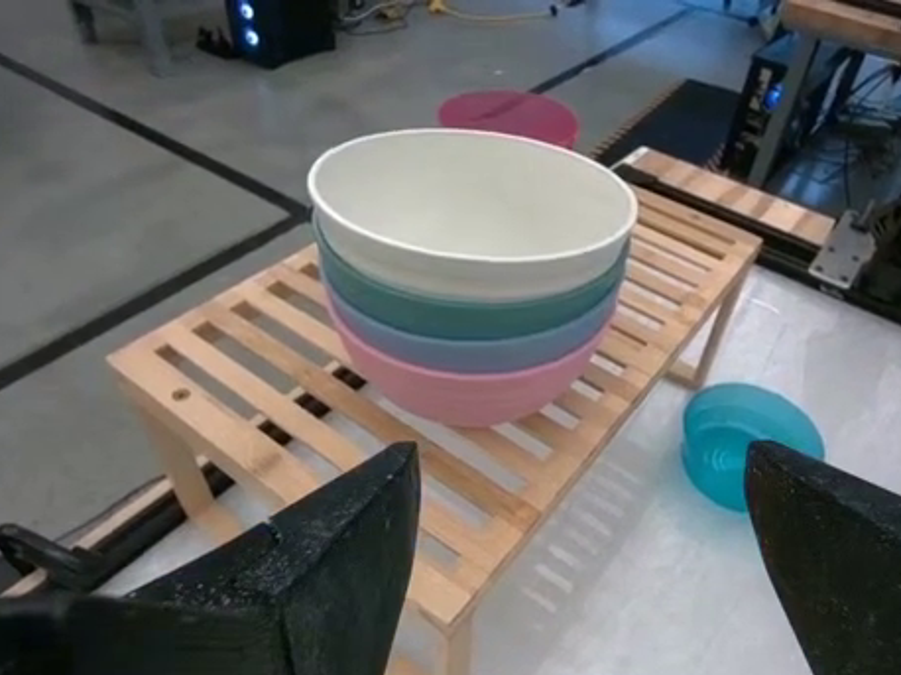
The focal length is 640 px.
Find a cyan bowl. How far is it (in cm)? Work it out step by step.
Pixel: (738, 414)
Endpoints: (689, 473), (794, 403)
Size in pixels = √((794 − 689)² + (473 − 403)²) = 126 px
Real size ≈ 10.8 cm
Distance = focal length × real size ÷ size in pixels = 640 × 10.8 ÷ 126 = 54.9 cm
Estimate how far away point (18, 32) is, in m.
3.338
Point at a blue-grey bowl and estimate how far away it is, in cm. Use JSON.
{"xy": [439, 317], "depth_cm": 25.7}
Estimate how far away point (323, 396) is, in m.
0.353
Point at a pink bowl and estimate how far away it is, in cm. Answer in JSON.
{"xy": [457, 400], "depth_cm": 29.5}
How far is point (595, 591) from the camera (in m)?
0.479
